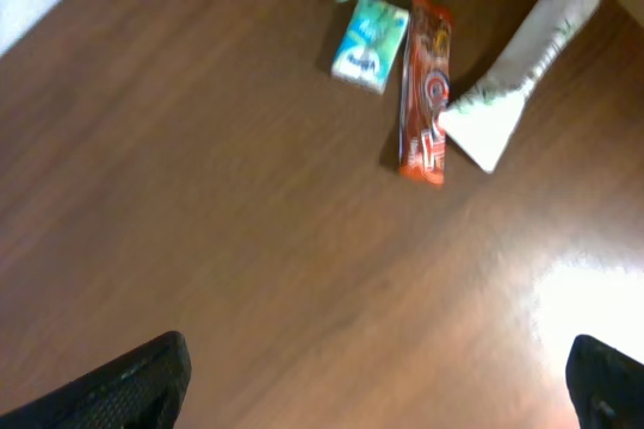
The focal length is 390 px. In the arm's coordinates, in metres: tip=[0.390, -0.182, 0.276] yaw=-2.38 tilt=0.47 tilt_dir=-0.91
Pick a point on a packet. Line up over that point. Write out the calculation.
Packet: at (428, 45)
Going straight down, the gripper lands at: (361, 258)
Offset right in the picture ≈ 0.062 m
Offset up in the picture ≈ 0.206 m
Picture right, in the arm's axes = (cos(yaw), sin(yaw)) = (cos(-2.38), sin(-2.38)) = (-0.724, -0.690)
Picture up, in the arm's axes = (-sin(yaw), cos(yaw)) = (0.690, -0.724)
Move = offset right × picture right + offset up × picture up = 0.062 × (-0.724, -0.690) + 0.206 × (0.690, -0.724) = (0.097, -0.192) m
Target = tip + move = (0.390, -0.182) + (0.097, -0.192) = (0.487, -0.374) m
Distance to move = √(0.097² + (-0.192)²) = 0.215 m
Already lined up (within 0.02 m)? 0.215 ≥ 0.02, so no
